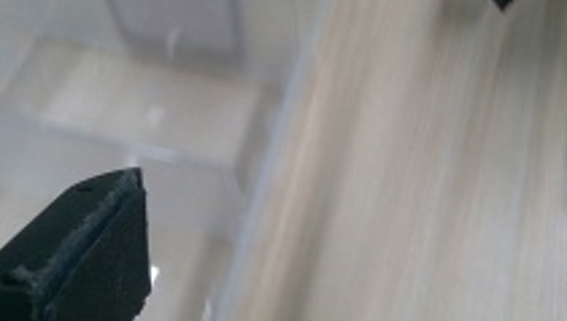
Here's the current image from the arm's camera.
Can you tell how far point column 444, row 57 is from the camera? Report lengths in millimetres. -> 278 millimetres.
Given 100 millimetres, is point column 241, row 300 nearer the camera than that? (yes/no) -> No.
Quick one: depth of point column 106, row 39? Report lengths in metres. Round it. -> 0.27 metres.
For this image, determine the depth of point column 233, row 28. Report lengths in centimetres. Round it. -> 24 centimetres.
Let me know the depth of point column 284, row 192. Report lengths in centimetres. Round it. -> 24 centimetres.
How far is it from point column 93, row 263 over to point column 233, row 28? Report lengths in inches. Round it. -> 7 inches.
